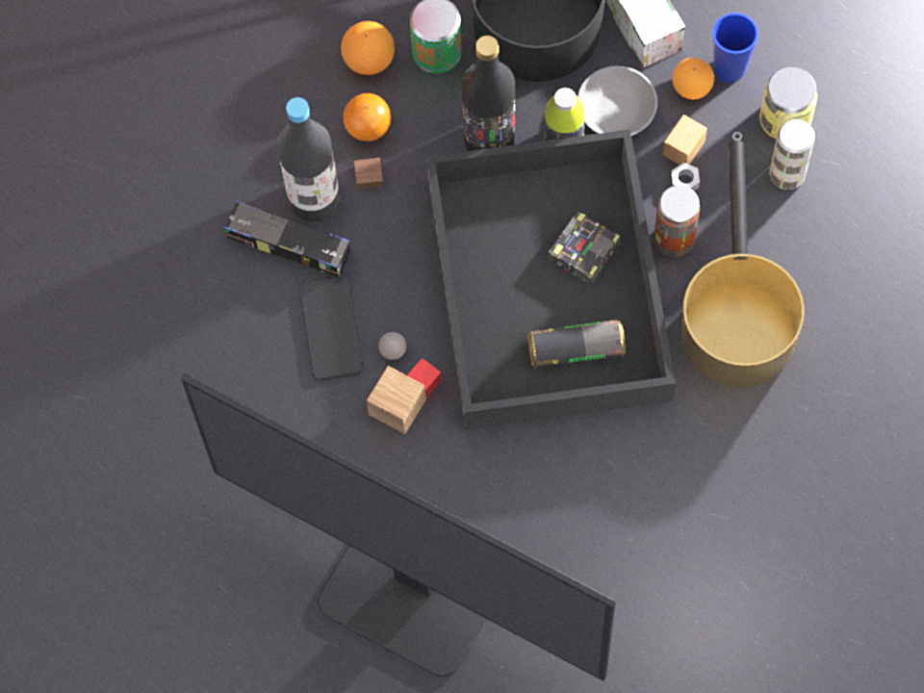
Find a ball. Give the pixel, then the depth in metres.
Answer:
(392,346), 3.700 metres

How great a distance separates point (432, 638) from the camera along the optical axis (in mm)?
3572

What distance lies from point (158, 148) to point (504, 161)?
52.3 cm

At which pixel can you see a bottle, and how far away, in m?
(564,115), 3.738 m

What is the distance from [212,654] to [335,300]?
0.55m

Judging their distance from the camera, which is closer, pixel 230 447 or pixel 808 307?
pixel 230 447

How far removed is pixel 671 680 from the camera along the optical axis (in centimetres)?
355.3

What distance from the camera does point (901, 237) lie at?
378.5 cm

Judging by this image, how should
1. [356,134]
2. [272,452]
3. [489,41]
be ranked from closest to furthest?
[272,452]
[489,41]
[356,134]

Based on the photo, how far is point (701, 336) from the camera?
373.1cm

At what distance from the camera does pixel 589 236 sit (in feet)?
12.34

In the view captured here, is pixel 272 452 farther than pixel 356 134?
No

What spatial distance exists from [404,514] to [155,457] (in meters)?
0.59

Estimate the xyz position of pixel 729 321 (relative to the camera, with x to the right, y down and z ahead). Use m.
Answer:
(0.387, -0.036, 3.738)

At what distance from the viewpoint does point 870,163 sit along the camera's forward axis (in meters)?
3.83

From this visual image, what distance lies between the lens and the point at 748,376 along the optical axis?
12.022ft

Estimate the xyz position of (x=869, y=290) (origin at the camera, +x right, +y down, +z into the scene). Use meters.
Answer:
(0.593, -0.082, 3.756)

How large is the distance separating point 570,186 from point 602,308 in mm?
200

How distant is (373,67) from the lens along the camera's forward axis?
12.644 feet
